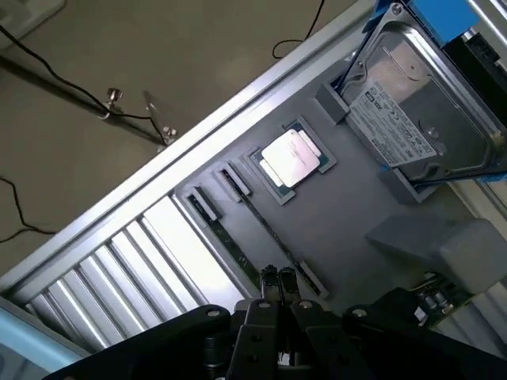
What is the direct line distance between the grey tray located at (348, 214) and the ram located at (268, 231) (cm)?
7.5
What is the direct line distance between the hard drive located at (420, 104) and the square silver processor chip located at (292, 158) (cm)?
12.1
Wider than 10 centimeters? I mean the square silver processor chip. Yes or no?
no
Find which of the grey tray and the hard drive lies farther from the camera.
grey tray
For this image, determine the depth of the ram. Answer in cm.
28.7
